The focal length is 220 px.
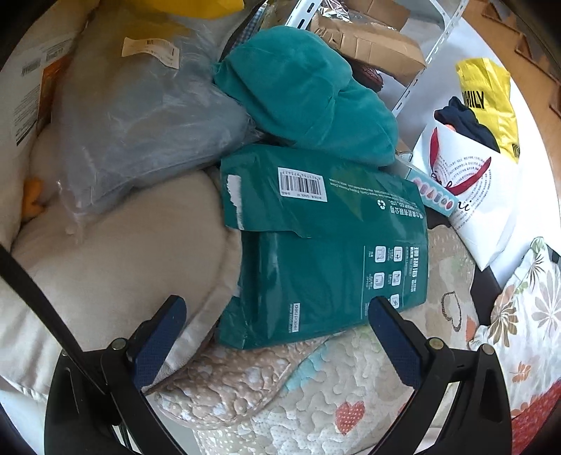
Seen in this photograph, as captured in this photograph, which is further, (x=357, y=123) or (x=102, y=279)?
(x=357, y=123)

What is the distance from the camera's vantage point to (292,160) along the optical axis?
0.732ft

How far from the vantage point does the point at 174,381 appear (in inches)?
5.54

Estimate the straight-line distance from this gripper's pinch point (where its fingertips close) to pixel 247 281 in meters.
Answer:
0.06

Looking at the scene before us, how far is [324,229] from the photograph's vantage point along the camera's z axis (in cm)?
21.2

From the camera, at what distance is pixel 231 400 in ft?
0.48

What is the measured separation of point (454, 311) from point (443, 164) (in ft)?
1.15

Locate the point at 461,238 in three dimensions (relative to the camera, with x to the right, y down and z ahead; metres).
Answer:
(0.518, 0.015, 0.444)

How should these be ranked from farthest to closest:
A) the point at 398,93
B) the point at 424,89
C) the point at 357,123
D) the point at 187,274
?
the point at 398,93 → the point at 424,89 → the point at 357,123 → the point at 187,274

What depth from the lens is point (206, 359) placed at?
0.545 feet

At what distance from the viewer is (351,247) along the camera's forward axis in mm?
226

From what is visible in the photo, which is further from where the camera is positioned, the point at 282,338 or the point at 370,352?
the point at 370,352

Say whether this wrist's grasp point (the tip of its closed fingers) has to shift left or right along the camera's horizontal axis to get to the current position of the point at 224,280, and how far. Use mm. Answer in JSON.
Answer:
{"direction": "left", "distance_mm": 36}

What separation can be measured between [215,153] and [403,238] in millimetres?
263

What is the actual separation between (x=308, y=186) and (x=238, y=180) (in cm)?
7.3

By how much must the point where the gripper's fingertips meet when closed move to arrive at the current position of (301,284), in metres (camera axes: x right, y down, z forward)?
(0.022, 0.013, 0.066)

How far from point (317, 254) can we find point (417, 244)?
0.19 meters

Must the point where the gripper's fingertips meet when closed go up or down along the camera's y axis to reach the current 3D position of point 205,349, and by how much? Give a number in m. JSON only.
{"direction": "down", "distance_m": 0.074}

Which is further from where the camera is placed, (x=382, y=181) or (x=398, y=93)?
(x=398, y=93)

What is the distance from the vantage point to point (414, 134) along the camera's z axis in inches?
19.22

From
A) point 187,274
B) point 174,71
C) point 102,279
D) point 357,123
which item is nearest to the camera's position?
point 102,279

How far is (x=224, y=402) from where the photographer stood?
0.14m

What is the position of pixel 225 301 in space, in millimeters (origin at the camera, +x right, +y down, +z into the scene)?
(-35, 46, 136)

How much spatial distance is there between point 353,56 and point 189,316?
531 millimetres

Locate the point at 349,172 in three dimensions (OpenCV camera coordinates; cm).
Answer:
(9.2, -7.9, 25.9)

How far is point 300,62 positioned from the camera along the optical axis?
21.9cm

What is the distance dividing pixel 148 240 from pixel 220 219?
59 mm
